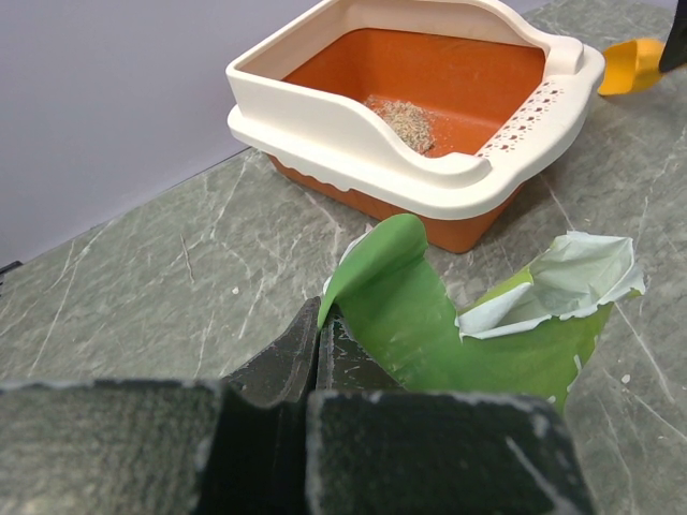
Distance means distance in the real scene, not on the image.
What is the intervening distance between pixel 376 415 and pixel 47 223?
778 mm

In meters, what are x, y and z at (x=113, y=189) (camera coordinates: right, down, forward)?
(-0.363, -0.112, 0.661)

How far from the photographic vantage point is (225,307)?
491 millimetres

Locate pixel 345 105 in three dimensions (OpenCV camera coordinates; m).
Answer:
(0.003, -0.141, 0.384)

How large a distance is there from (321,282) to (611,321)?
285mm

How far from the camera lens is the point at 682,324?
35.1 centimetres

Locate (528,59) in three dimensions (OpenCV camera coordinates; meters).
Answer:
(0.212, -0.229, 0.474)

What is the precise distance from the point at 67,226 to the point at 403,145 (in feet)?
1.89

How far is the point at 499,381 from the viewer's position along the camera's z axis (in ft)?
0.59

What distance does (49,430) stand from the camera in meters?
0.03

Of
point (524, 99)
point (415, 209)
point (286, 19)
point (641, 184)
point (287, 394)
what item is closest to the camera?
point (287, 394)

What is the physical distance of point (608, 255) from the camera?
0.20m

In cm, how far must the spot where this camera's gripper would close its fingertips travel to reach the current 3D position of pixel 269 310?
33.2

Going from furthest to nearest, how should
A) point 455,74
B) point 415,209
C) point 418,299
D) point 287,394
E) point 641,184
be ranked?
point 455,74 → point 641,184 → point 415,209 → point 418,299 → point 287,394

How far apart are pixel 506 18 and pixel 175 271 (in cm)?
49.5

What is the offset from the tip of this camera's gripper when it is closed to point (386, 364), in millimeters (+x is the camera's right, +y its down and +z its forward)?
(23, 23, 16)

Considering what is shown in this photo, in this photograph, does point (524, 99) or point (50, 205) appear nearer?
point (524, 99)

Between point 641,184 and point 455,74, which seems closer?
point 641,184

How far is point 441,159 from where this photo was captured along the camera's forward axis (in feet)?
1.19

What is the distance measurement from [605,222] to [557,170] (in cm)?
9.4

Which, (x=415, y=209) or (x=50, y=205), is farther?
(x=50, y=205)

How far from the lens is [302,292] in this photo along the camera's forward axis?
1.562 feet

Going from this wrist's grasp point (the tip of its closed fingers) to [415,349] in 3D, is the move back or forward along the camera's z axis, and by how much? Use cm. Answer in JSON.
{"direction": "forward", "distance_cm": 1.9}

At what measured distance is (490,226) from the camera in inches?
18.04

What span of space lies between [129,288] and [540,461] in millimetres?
601

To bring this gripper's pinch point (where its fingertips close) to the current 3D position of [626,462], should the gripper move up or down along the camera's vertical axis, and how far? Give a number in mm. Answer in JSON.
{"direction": "down", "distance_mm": 129}

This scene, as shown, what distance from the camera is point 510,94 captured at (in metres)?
0.52
